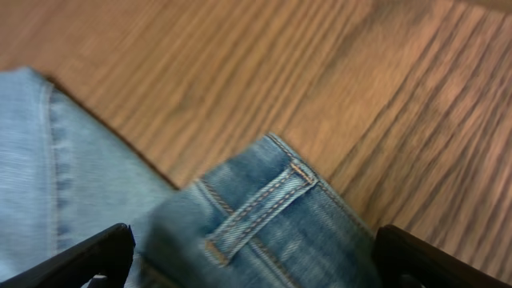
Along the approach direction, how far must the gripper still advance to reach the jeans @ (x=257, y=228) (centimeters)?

1.6 cm

